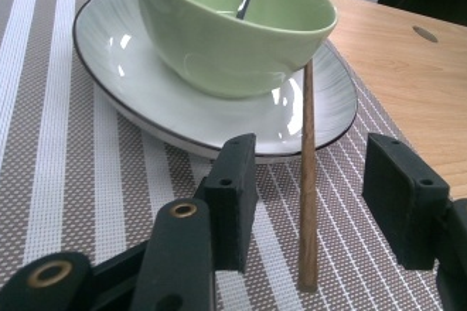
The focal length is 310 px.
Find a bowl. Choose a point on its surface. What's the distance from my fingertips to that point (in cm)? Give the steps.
Where the fingertips would meet: at (305, 161), depth ≈ 11.4 cm
Bowl: at (235, 57), depth ≈ 15.5 cm
Forward = object depth - fingertip depth = 15.5 - 11.4 = 4.1 cm
Right of the fingertips ≈ -3.2 cm
Down from the fingertips ≈ -5.0 cm
Straight-line distance = √(forward² + right² + down²) = √(4.1² + (-3.2)² + (-5.0)²) = 7.2 cm
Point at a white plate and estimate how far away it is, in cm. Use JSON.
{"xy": [194, 119], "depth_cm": 18.1}
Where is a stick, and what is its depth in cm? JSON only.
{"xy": [309, 243], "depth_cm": 11.4}
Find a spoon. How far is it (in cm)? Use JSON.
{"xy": [242, 9], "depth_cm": 21.2}
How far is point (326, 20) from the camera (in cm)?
19.6
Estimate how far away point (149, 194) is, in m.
0.147
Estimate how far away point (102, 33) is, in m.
0.184
